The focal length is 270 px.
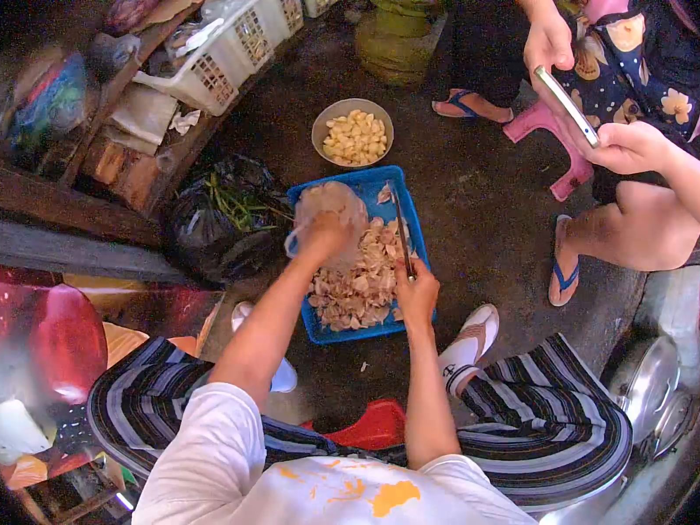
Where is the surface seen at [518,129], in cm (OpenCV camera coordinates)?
(48.8, -38.1, 59.5)

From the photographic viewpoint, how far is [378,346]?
0.61 m

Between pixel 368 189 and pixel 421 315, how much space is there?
1.111ft

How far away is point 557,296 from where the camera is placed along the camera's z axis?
1.841ft

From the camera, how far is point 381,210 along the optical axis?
0.62 meters

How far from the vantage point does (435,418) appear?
0.32 m

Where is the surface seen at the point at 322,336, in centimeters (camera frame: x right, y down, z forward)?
(-6.3, 16.7, 59.6)

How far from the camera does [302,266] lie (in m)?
0.37

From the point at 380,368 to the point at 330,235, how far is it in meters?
0.35

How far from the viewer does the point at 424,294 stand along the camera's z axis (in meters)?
0.41

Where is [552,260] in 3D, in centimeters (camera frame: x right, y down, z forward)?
(54.4, -0.2, 57.3)

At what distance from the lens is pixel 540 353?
0.33 meters

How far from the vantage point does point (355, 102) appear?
1.920 feet

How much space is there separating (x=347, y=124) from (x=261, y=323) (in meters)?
0.52

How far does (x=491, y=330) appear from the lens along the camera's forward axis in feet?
1.84

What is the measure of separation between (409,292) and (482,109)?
58.6 cm
